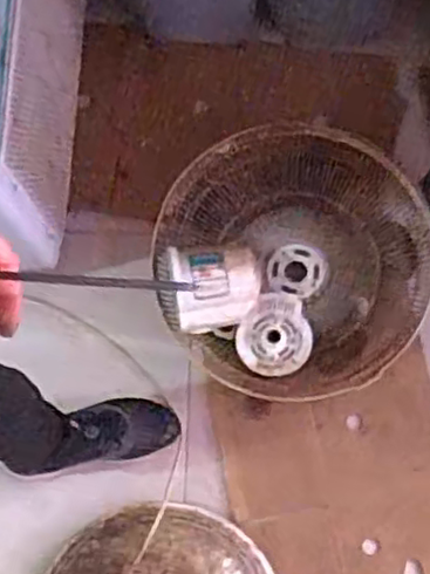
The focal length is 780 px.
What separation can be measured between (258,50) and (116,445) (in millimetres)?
689

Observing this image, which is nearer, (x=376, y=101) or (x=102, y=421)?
(x=102, y=421)

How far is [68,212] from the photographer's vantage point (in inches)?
52.00

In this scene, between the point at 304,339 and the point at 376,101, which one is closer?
the point at 304,339

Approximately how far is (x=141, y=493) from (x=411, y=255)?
57.7cm

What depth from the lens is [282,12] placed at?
1300mm

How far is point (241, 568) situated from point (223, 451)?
19.1cm

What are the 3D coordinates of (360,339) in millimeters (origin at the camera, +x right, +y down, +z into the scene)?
(221, 80, 1168)

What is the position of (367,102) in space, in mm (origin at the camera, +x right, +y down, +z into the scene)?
(260, -309, 1348)

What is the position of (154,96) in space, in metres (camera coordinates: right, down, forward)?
(-0.100, -0.319, 1.398)

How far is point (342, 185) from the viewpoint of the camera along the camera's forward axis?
50.05 inches

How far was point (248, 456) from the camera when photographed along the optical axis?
123.3 centimetres

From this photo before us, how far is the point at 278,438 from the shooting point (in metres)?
1.231

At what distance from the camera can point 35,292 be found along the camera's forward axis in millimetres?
1302

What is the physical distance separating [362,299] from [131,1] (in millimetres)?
594

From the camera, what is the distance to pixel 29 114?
1.184 m

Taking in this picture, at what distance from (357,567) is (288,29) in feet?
2.855

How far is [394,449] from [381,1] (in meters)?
0.696

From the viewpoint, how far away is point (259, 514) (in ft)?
3.937

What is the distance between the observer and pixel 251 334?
4.006 ft
